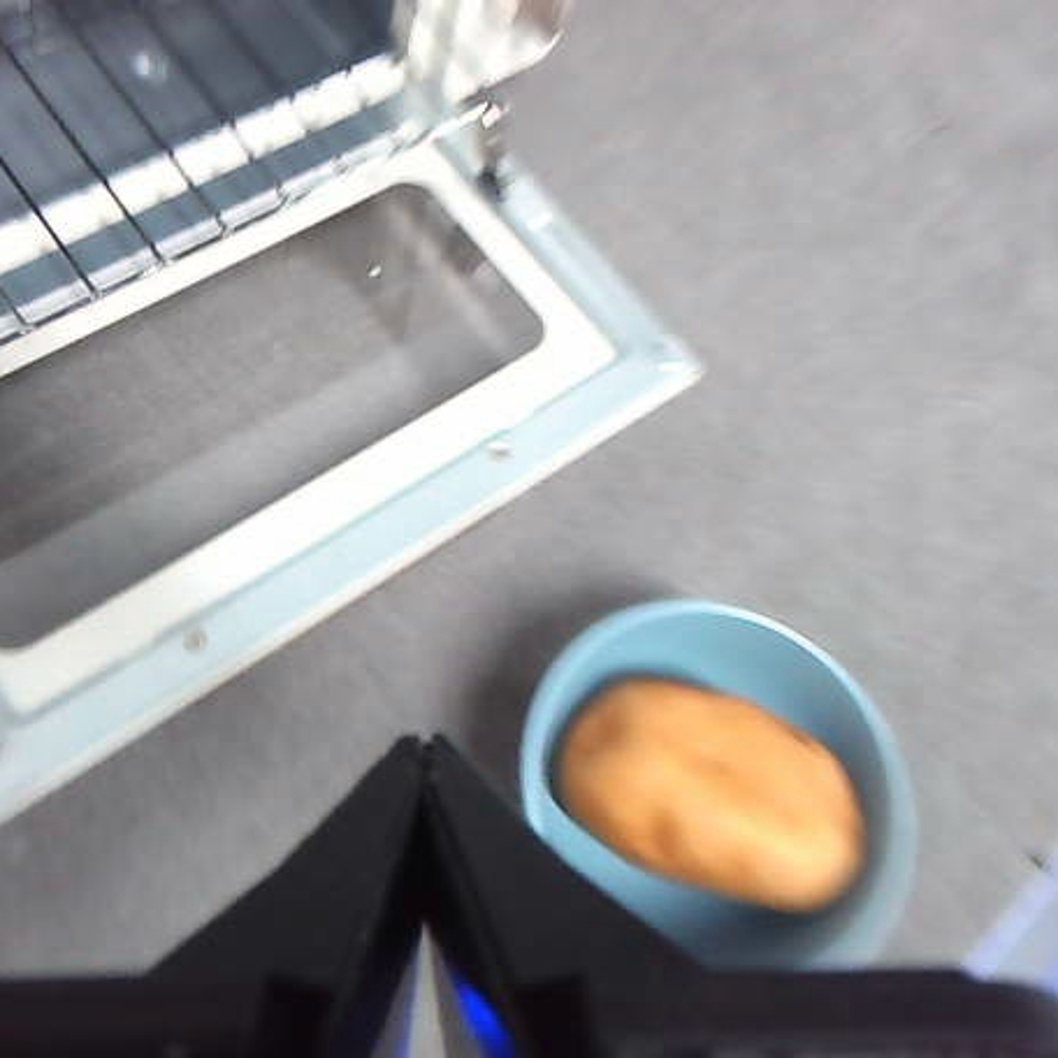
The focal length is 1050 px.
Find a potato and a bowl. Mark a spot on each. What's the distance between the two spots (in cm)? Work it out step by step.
Potato: at (715, 794), depth ≈ 31.8 cm
Bowl: at (725, 648), depth ≈ 35.3 cm
Offset across the image ≈ 4.3 cm
Depth offset = 35.3 - 31.8 = 3.5 cm
Total distance = √(offset across the image² + depth offset²) = √(4.3² + 3.5²) = 5.5 cm
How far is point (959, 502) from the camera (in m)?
0.437
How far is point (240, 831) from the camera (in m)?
0.348
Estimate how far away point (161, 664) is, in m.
0.317
